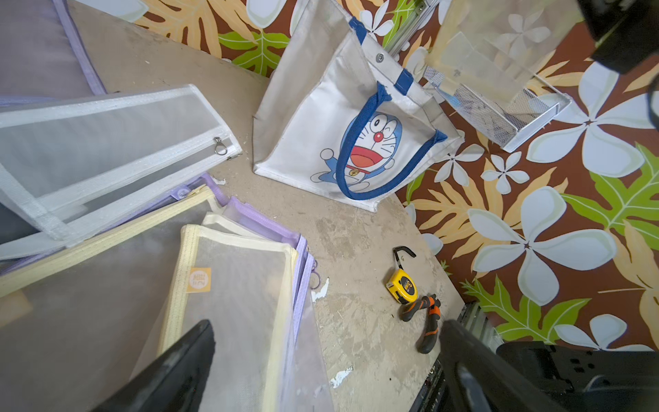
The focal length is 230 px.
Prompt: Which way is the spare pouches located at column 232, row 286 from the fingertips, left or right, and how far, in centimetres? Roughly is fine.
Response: Best guess: 9 cm left.

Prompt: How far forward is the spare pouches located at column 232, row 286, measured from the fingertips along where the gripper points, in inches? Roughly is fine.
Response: 4 in ahead.

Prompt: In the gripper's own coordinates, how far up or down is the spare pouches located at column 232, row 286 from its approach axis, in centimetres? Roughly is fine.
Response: Move 8 cm down.

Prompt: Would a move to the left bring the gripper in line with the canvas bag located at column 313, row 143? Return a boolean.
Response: true

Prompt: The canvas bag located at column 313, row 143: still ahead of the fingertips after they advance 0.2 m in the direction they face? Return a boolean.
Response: true

